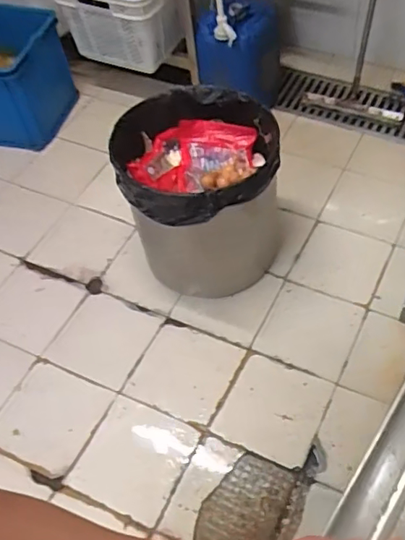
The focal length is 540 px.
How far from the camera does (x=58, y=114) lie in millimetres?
2098

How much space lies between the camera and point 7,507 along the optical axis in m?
0.41

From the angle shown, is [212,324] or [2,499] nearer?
[2,499]

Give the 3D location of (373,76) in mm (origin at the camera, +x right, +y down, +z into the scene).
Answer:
(721, -809, 2266)

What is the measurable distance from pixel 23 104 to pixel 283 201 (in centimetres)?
98.9

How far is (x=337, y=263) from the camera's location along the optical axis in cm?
186.1

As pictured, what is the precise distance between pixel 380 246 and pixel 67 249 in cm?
109.7

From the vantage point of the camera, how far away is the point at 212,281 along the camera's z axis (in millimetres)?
1672

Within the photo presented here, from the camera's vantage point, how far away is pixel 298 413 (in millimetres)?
1548

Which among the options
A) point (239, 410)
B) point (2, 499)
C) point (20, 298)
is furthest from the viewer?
point (20, 298)

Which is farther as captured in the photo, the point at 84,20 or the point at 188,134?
the point at 84,20

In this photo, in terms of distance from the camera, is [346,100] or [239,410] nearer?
[239,410]

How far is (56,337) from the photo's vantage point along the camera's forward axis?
5.830 ft

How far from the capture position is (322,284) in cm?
181.0

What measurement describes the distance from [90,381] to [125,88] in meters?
1.38

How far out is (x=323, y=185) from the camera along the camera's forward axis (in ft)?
6.63

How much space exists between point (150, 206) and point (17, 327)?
0.67 meters

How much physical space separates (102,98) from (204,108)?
0.82m

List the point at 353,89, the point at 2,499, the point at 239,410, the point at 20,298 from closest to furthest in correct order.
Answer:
the point at 2,499
the point at 239,410
the point at 20,298
the point at 353,89

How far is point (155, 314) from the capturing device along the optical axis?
70.62 inches

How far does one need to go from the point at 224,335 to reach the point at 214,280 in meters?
0.18

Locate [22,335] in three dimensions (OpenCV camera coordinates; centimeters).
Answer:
(-57.1, 21.4, 178.8)

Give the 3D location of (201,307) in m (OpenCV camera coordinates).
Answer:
(-0.001, 0.124, 1.767)
